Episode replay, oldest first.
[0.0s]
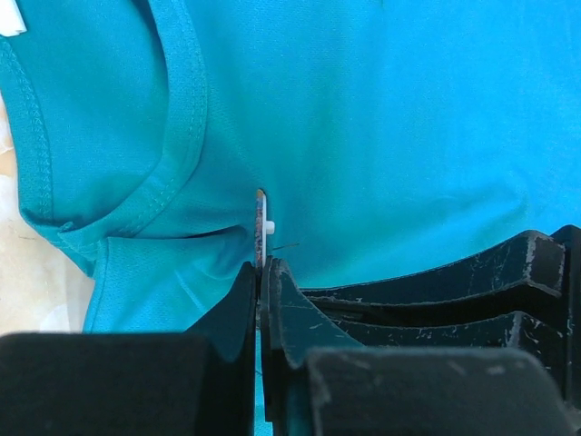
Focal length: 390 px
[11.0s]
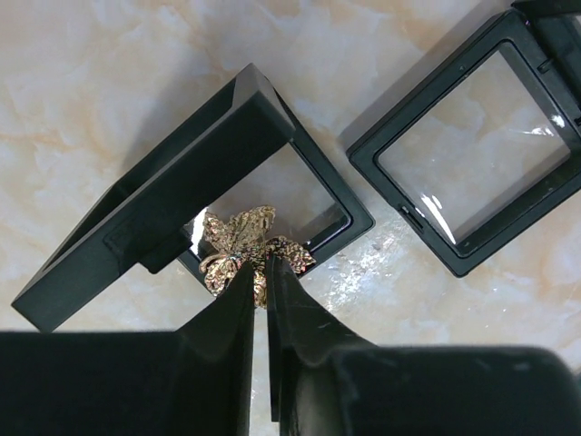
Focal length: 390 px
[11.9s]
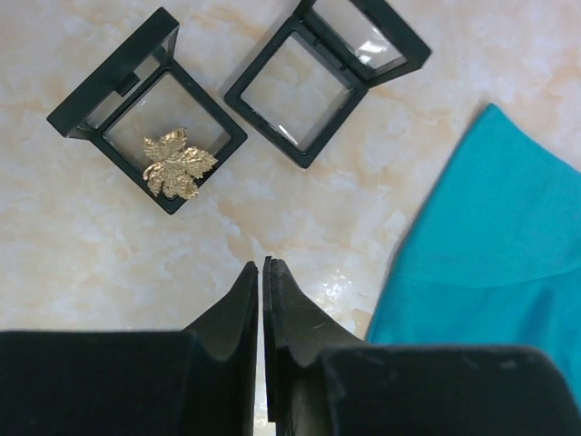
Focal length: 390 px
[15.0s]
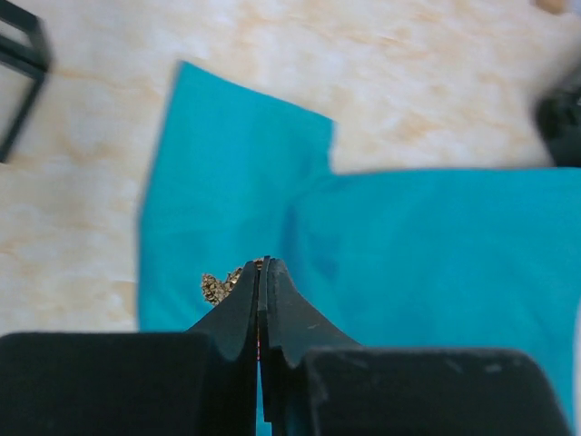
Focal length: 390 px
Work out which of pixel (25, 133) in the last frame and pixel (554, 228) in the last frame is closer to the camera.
pixel (25, 133) in the last frame
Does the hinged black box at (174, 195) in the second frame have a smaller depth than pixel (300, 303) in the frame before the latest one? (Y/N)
Y
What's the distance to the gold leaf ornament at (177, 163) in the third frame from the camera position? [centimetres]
23.5
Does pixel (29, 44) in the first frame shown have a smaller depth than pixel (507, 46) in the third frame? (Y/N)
Y
